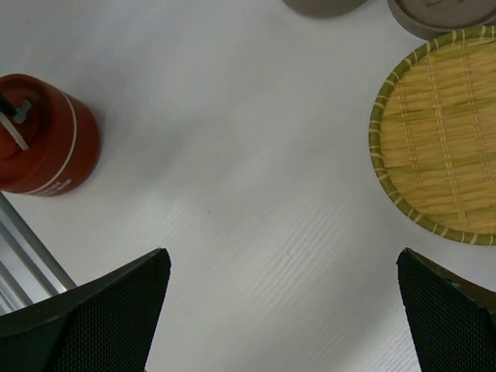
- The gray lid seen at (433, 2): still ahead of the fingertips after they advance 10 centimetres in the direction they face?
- yes
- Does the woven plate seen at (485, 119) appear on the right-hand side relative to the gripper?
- yes
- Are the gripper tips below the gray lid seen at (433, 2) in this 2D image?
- yes
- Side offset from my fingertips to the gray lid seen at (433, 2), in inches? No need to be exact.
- right 5 inches
